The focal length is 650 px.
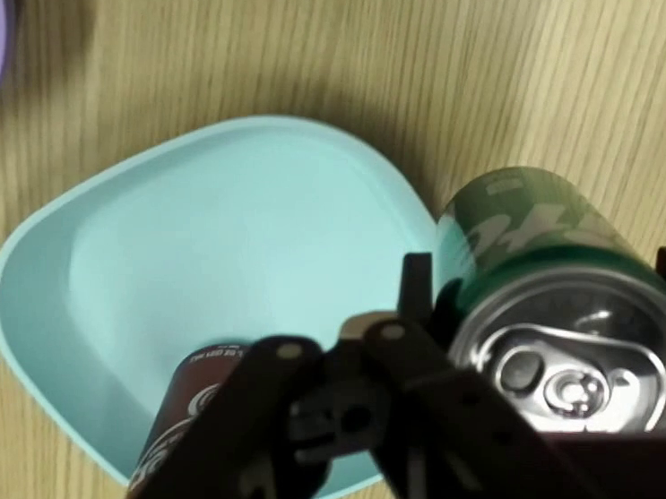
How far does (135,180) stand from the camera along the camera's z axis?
0.905 feet

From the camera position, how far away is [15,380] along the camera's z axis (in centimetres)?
33.6

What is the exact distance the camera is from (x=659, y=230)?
28.5 centimetres

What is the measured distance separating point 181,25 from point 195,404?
14.8 centimetres

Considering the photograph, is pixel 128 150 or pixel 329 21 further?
pixel 128 150

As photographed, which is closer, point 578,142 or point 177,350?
point 578,142

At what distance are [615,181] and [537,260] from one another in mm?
173

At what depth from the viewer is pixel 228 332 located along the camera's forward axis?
0.317m

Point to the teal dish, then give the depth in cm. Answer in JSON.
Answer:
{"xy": [240, 232], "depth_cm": 29.2}

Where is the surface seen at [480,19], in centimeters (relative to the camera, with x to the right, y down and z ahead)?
(5.8, -9.0, 24.7)

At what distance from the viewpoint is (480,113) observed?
0.264 m

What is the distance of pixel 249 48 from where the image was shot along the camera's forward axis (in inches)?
10.12

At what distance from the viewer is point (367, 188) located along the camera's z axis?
279 millimetres

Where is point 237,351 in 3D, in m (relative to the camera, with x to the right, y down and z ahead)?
(-0.042, 0.046, 0.307)

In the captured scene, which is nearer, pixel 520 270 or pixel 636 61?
pixel 520 270

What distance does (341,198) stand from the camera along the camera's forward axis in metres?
0.282

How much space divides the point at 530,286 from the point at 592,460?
0.147ft

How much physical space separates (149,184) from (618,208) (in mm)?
204
